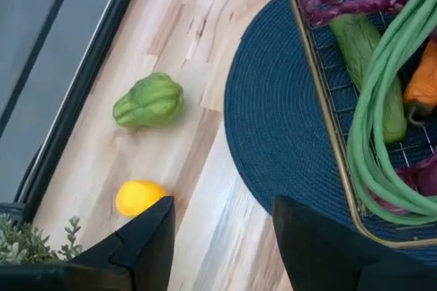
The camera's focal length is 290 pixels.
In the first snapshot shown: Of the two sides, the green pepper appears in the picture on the left.
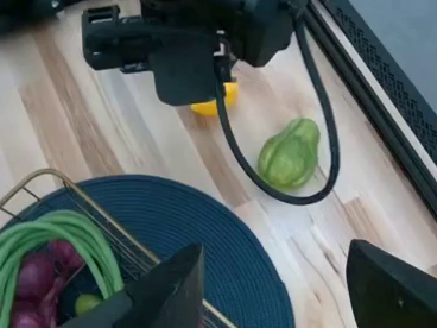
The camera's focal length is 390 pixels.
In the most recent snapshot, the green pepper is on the right.
